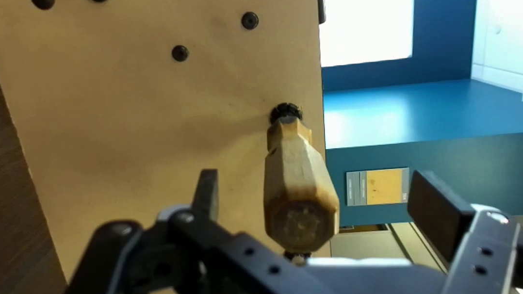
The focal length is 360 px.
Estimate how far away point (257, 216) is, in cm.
36.6
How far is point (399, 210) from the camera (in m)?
2.287
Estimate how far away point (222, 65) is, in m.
0.315
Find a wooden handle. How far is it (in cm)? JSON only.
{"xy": [300, 198], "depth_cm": 15.6}
